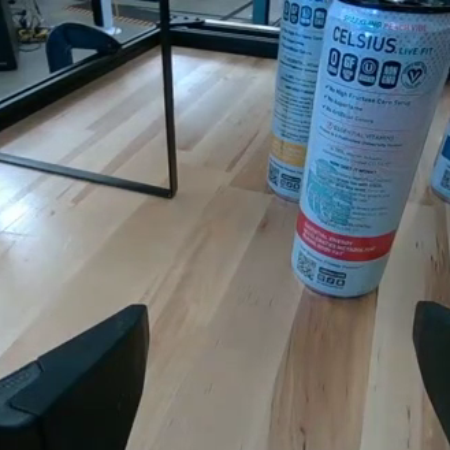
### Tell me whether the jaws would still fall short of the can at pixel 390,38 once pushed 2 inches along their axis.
Yes.

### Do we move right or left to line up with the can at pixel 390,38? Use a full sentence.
Horizontally, the can at pixel 390,38 is offset from the gripper to the right.

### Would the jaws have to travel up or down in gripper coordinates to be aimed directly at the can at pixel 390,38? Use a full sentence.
In the gripper frame, the vertical direction toward the can at pixel 390,38 is up.

